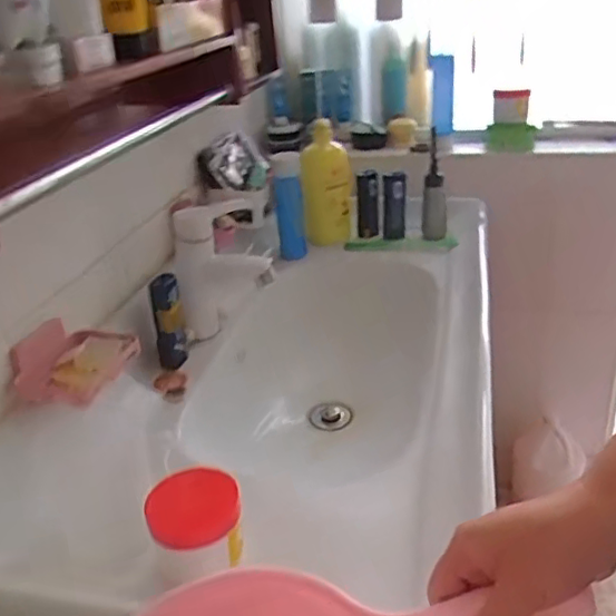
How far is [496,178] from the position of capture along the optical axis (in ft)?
4.000

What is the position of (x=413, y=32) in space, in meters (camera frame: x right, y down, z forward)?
(0.200, -0.521, 1.230)

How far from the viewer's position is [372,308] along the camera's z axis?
1087 mm

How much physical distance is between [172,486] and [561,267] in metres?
1.022

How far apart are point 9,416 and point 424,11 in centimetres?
99.5

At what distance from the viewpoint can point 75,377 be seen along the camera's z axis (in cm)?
69.0

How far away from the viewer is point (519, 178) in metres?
1.241

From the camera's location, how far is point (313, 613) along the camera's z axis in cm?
42.8

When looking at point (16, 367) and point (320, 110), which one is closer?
point (16, 367)

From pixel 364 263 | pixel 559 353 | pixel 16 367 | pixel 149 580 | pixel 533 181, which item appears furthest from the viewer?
pixel 559 353

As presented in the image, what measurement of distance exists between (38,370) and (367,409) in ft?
1.595

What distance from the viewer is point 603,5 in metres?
1.241

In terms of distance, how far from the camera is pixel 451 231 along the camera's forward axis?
120.1 cm

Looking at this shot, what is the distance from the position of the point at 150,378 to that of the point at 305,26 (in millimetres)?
750

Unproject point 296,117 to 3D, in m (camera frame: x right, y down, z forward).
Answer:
(-0.022, -0.381, 1.299)

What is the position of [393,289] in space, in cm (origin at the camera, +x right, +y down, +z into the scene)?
(14.4, -3.2, 110.2)

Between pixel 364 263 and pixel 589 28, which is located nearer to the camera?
pixel 364 263

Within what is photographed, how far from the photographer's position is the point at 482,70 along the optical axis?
1228mm

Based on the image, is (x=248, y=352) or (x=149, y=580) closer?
(x=149, y=580)

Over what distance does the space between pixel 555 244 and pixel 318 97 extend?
1.838 feet

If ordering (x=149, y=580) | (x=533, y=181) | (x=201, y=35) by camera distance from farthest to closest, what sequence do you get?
(x=533, y=181) > (x=201, y=35) > (x=149, y=580)

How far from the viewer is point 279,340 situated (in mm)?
1020

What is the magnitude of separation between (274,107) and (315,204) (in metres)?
0.256
